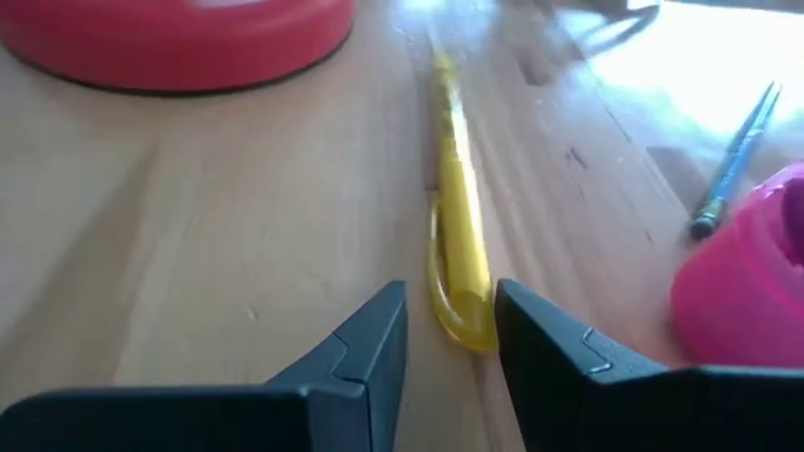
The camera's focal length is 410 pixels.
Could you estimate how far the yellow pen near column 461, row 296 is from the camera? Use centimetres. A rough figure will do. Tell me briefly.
10 centimetres.
